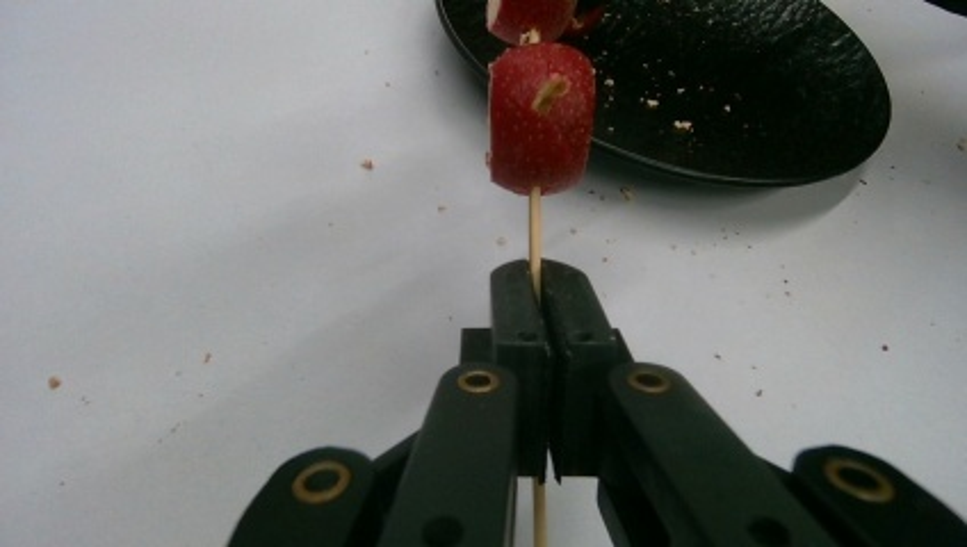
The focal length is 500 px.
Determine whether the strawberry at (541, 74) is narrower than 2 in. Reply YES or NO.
YES.
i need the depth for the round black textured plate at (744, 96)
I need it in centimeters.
Maybe 22.2 cm.
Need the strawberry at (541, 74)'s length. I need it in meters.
I'd say 0.025 m.
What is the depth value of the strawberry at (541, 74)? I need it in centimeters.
That's 8.2 cm.
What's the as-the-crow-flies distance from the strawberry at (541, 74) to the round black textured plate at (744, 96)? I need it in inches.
Best guess: 7.2 in.
